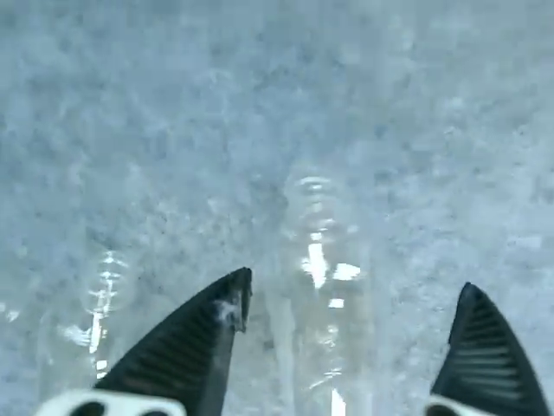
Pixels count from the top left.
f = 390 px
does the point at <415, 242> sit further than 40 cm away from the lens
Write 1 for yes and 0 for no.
0
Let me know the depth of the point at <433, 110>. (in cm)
Close to 12.7 cm.
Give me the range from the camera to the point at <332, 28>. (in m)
I'd say 0.119 m.
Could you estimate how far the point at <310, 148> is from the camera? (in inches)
The depth is 5.3 in.
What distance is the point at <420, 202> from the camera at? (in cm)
Its depth is about 14.0 cm.
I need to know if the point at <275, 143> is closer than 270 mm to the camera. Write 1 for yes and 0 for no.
1
